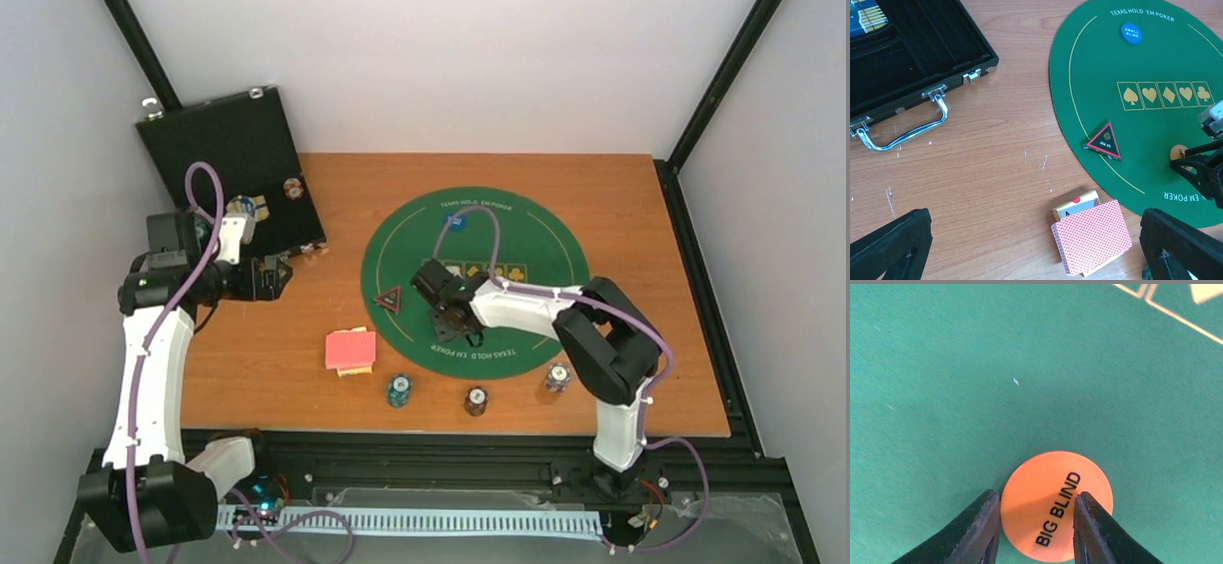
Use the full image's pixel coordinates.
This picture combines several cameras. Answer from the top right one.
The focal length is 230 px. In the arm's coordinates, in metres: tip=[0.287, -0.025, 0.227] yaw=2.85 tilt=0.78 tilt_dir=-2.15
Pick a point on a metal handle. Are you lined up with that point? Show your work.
Metal handle: pixel (912, 133)
Going straight down, the gripper lands at: (991, 216)
Error right in the image ≈ -0.105 m
Error up in the image ≈ 0.100 m
Image right, in the arm's axes = (cos(yaw), sin(yaw)) = (cos(2.85), sin(2.85)) = (-0.958, 0.287)
Image up, in the arm's axes = (-sin(yaw), cos(yaw)) = (-0.287, -0.958)
Move = error right × image right + error up × image up = -0.105 × (-0.958, 0.287) + 0.100 × (-0.287, -0.958) = (0.072, -0.126) m
Target = tip + move = (0.287, -0.025) + (0.072, -0.126) = (0.359, -0.151) m
Distance to move = √(0.072² + (-0.126)²) = 0.145 m
Lined up (within 0.02 m)? 0.145 ≥ 0.02, so no
